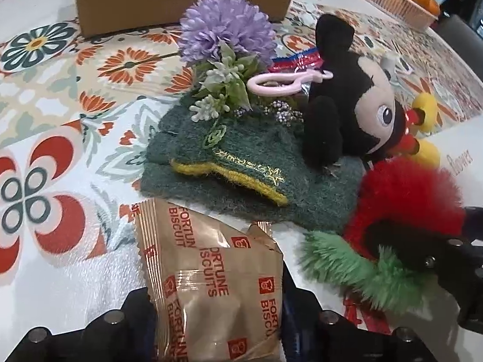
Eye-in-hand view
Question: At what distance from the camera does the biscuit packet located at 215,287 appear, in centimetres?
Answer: Somewhere near 7.9 centimeters.

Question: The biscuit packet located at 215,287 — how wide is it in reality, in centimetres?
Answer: roughly 4.8 centimeters

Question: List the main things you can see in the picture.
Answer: Wrapped packet, plush toy, purple flower, dark green cloth, red and green fuzzy items, patterned tablecloth, black gripper

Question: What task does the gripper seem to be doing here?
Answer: It seems to be picking up or placing a small wrapped packet on a cluttered table.

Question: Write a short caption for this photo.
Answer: Gripper over a patterned tablecloth with assorted items

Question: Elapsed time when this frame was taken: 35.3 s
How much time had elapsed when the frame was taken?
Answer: 35.3 s

